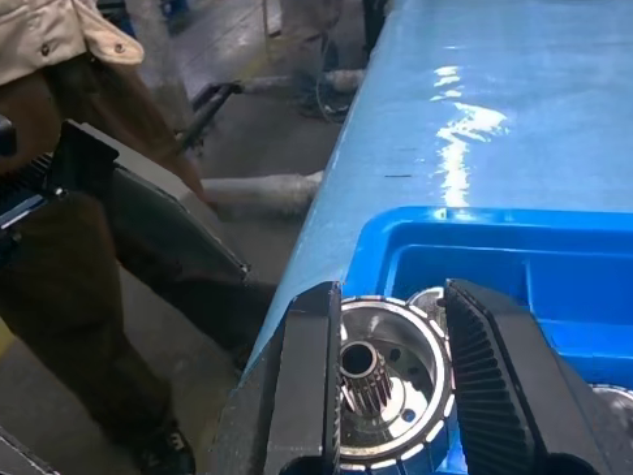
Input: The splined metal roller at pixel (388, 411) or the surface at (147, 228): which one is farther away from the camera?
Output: The surface at (147, 228).
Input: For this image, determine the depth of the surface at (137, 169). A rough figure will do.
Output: 169 millimetres.
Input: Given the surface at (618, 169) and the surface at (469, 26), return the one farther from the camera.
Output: The surface at (469, 26).
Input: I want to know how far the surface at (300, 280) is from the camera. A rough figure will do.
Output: 293 millimetres.
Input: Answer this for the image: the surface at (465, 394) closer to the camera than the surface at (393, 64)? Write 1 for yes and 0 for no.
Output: 1
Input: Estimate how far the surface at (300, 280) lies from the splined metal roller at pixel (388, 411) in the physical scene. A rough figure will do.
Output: 186 millimetres.
